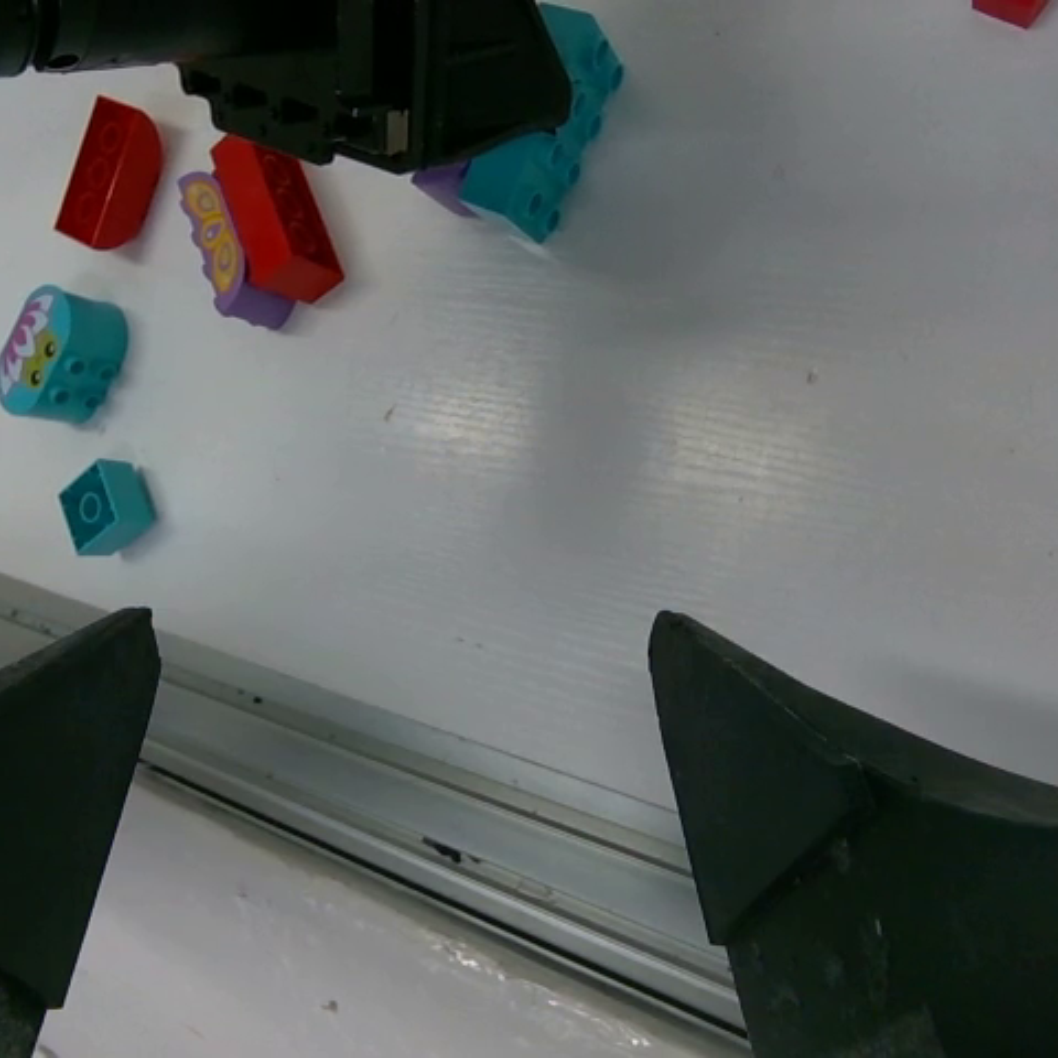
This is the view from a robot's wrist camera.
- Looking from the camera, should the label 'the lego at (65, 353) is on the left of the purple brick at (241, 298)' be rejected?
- No.
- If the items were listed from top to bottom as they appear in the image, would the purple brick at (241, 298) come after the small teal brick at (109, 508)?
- No.
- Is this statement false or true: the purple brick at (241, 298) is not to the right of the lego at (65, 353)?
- False.
